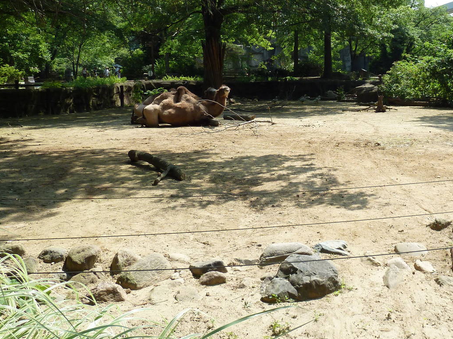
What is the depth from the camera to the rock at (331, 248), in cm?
591.2
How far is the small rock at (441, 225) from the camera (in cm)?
681.4
